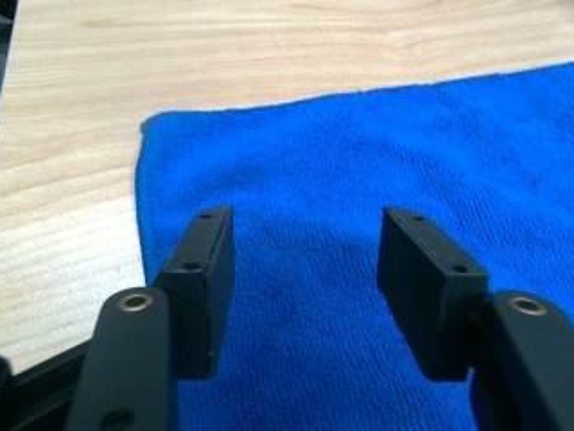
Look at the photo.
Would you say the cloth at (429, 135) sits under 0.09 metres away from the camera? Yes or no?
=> No
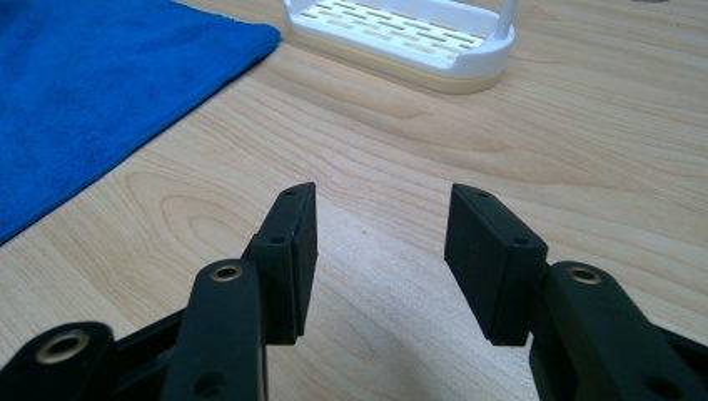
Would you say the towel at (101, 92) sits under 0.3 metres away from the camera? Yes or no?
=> Yes
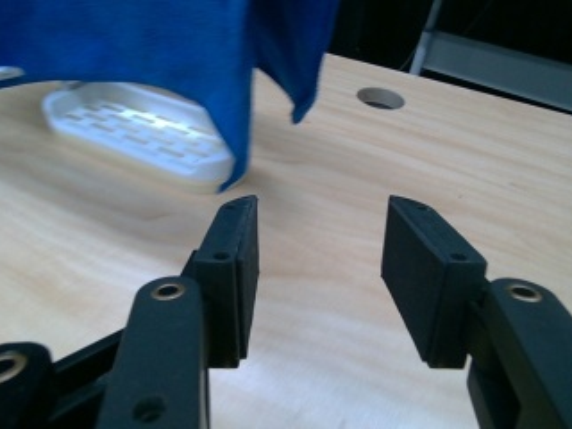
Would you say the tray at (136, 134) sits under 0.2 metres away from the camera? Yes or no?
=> No
